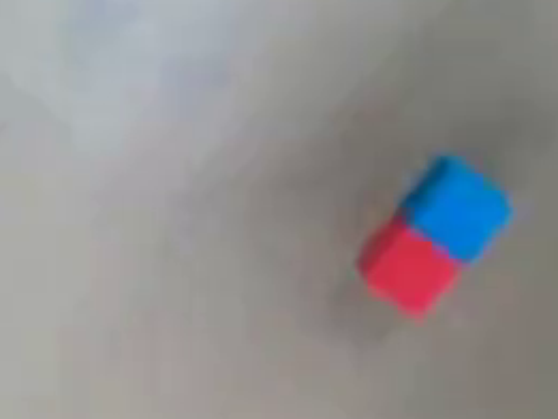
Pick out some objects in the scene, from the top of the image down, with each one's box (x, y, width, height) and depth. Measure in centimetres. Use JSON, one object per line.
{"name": "blue cube", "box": [402, 156, 109, 107], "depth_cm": 38.9}
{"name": "red cube", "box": [359, 214, 101, 102], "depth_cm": 40.0}

